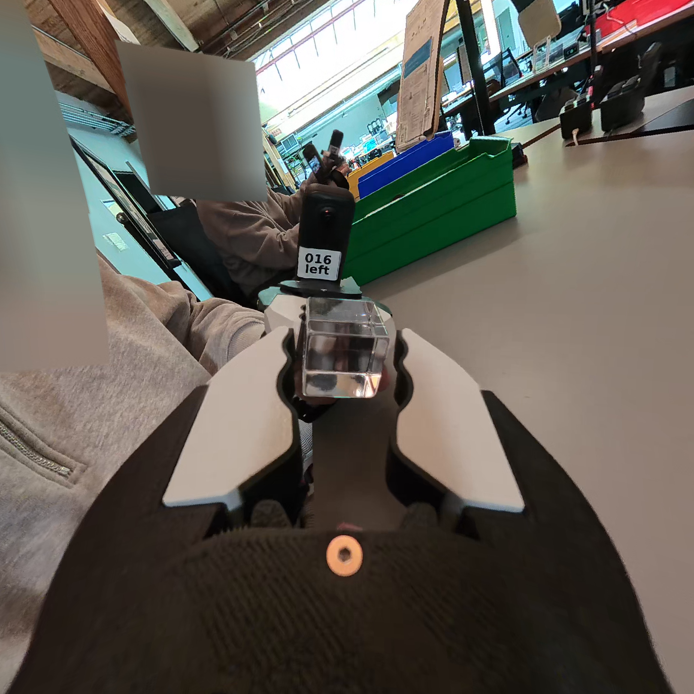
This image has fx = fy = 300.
Between the cube at (342, 357) and the spot at (524, 2), the more distant from the lens is the spot at (524, 2).
Relative to the camera, the green bin at (434, 217) sits at a depth of 45.1cm.
Subtracting the depth of the spot at (289, 393) from that of the spot at (245, 44) gives 467.7cm.
Of the two, the spot at (621, 522) and the spot at (594, 422), the one nearest the camera is the spot at (621, 522).
The spot at (406, 273) is at a depth of 48.2cm.
The image puts the spot at (361, 327) at a depth of 12.9cm.
